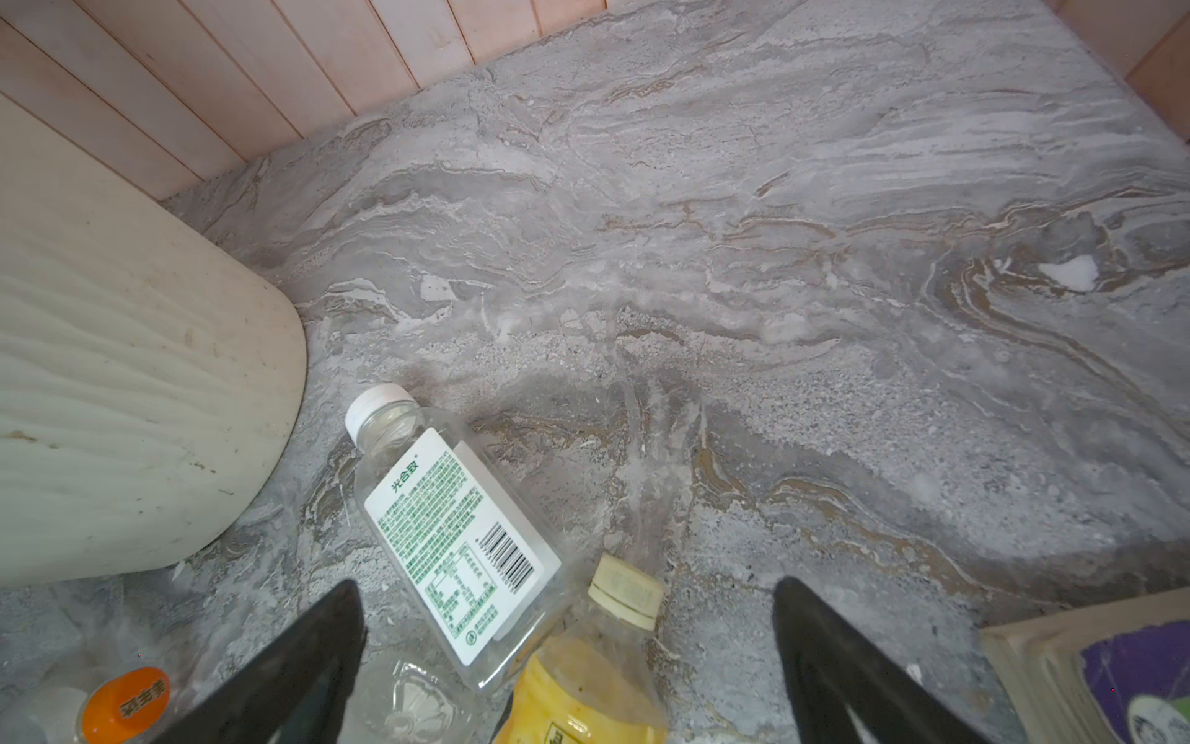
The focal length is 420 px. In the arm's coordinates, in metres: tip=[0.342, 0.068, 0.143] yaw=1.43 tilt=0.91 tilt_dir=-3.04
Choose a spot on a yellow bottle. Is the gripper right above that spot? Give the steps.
Yellow bottle: pixel (584, 693)
Going straight down, the gripper lands at: (624, 581)
Offset right in the picture ≈ -0.013 m
Offset up in the picture ≈ -0.034 m
Picture right, in the arm's axes = (cos(yaw), sin(yaw)) = (cos(1.43), sin(1.43)) = (0.140, 0.990)
Picture up, in the arm's axes = (-sin(yaw), cos(yaw)) = (-0.990, 0.140)
Move = offset right × picture right + offset up × picture up = -0.013 × (0.140, 0.990) + (-0.034) × (-0.990, 0.140) = (0.032, -0.018) m
Target = tip + move = (0.342, 0.068) + (0.032, -0.018) = (0.374, 0.050) m
Distance to move = √(0.032² + (-0.018)²) = 0.037 m
Lined up (within 0.02 m)? 0.037 ≥ 0.02, so no
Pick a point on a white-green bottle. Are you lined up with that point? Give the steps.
White-green bottle: pixel (481, 556)
Going straight down, the gripper lands at: (624, 581)
Offset right in the picture ≈ -0.066 m
Offset up in the picture ≈ 0.009 m
Picture right, in the arm's axes = (cos(yaw), sin(yaw)) = (cos(1.43), sin(1.43)) = (0.140, 0.990)
Picture up, in the arm's axes = (-sin(yaw), cos(yaw)) = (-0.990, 0.140)
Move = offset right × picture right + offset up × picture up = -0.066 × (0.140, 0.990) + 0.009 × (-0.990, 0.140) = (-0.018, -0.064) m
Target = tip + move = (0.342, 0.068) + (-0.018, -0.064) = (0.324, 0.004) m
Distance to move = √((-0.018)² + (-0.064)²) = 0.066 m
Lined up (within 0.02 m)? 0.066 ≥ 0.02, so no
